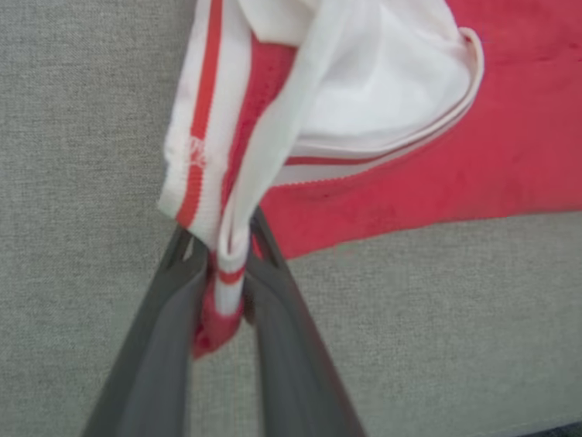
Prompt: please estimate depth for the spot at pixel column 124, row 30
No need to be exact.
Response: about 15 cm

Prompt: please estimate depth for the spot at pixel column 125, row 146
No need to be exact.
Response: about 15 cm

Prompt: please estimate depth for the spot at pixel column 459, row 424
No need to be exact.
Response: about 20 cm

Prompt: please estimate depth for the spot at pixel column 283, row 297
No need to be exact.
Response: about 8 cm

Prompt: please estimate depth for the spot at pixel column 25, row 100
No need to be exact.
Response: about 13 cm

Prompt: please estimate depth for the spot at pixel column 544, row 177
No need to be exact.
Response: about 21 cm

